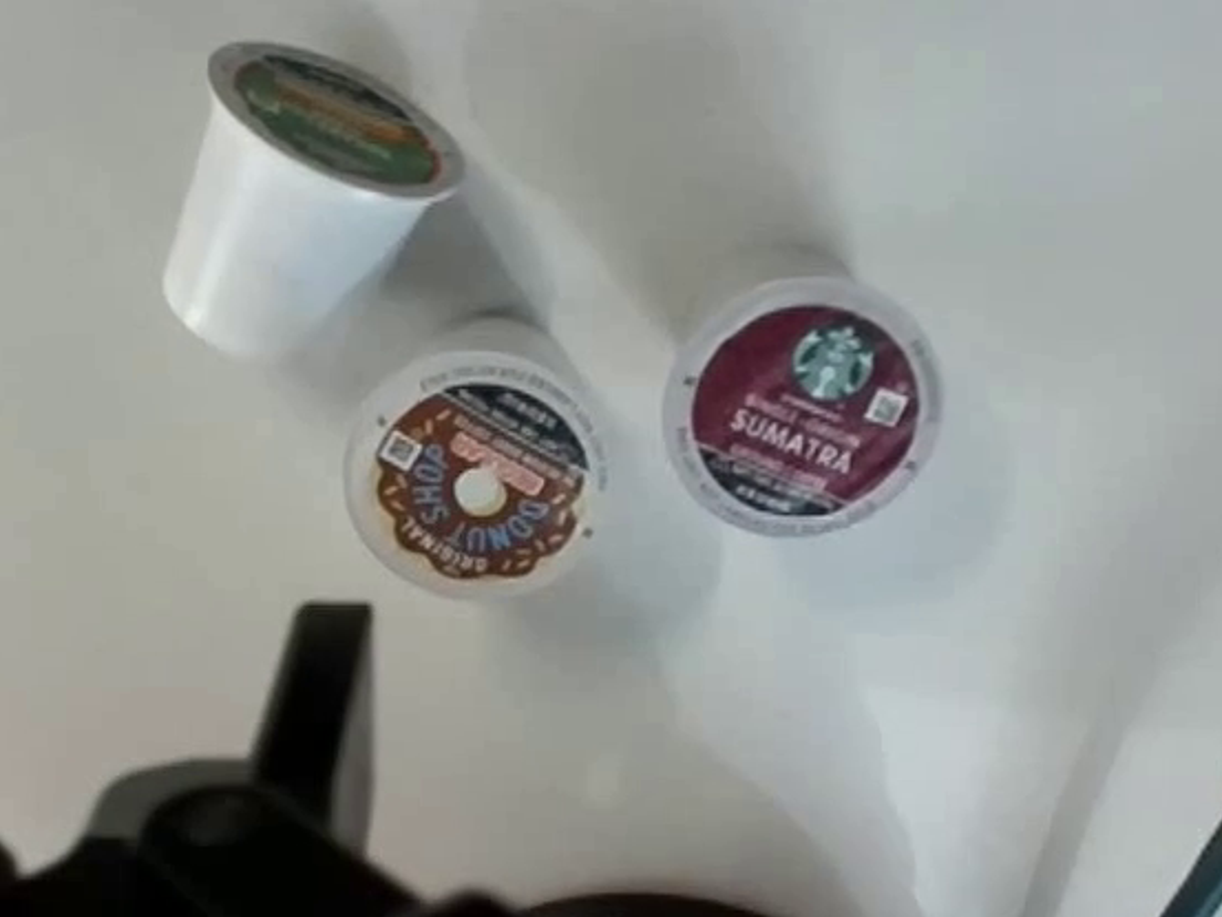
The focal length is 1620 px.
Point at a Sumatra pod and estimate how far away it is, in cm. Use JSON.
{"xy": [805, 407], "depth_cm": 29.4}
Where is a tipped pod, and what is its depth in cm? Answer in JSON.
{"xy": [299, 213], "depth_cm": 28.1}
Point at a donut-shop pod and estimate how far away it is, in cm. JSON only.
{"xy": [476, 478], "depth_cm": 30.0}
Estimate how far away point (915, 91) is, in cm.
31.0
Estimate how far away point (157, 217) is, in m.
0.328
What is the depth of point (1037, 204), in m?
0.318
